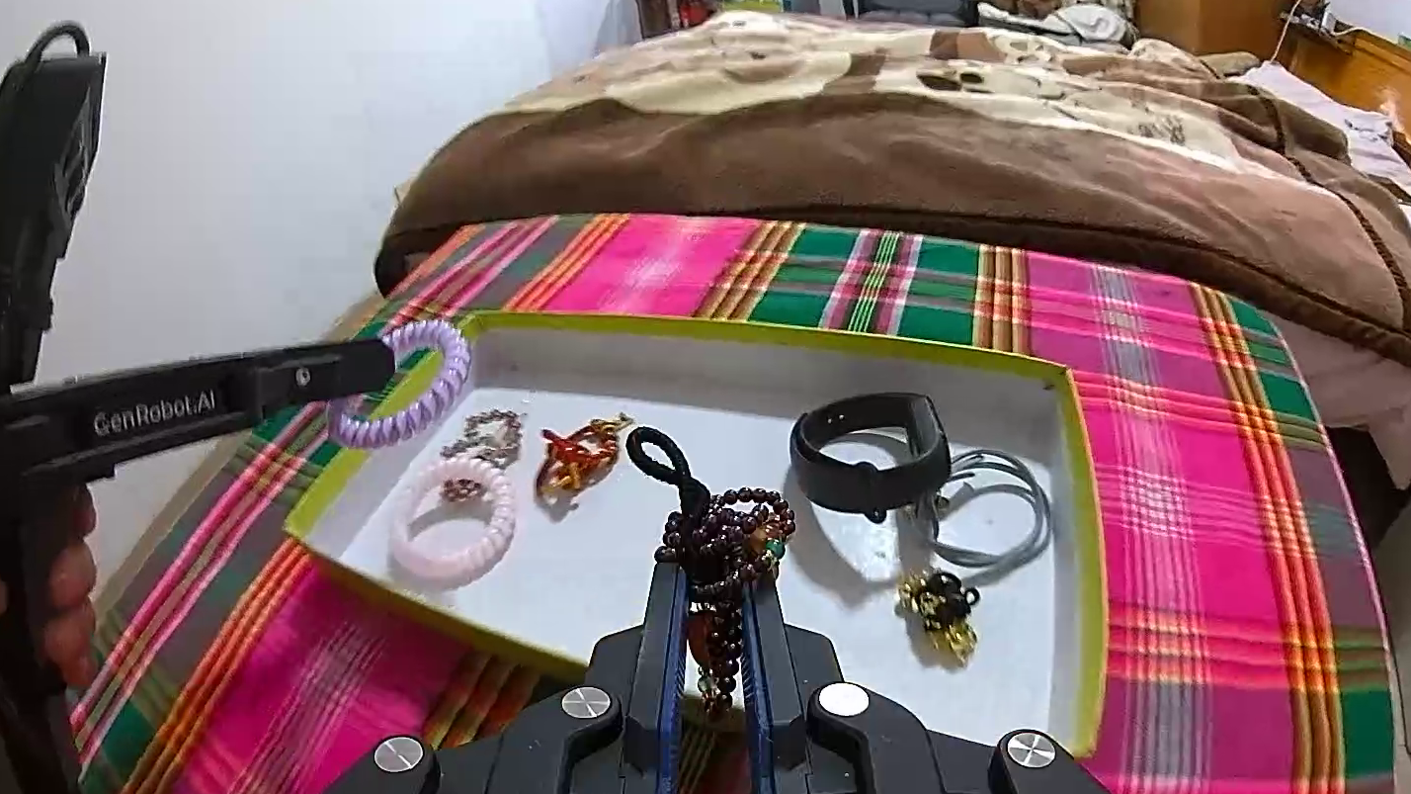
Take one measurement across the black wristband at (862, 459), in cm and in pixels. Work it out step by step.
Real span ≈ 5.1 cm
Edge pixels: (798, 481), (945, 432)
Span in the image = √((945 − 798)² + (481 − 432)²) = 155 px
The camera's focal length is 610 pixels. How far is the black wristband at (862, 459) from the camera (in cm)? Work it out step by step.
Distance from the camera = focal length × real span / span in the image = 610 × 5.1 / 155 = 20.1 cm
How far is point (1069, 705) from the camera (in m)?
0.130
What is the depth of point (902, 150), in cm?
62.7
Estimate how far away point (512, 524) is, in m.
0.222
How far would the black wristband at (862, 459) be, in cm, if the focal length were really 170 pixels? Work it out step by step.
Distance from the camera = focal length × real span / span in the image = 170 × 5.1 / 155 = 5.6 cm
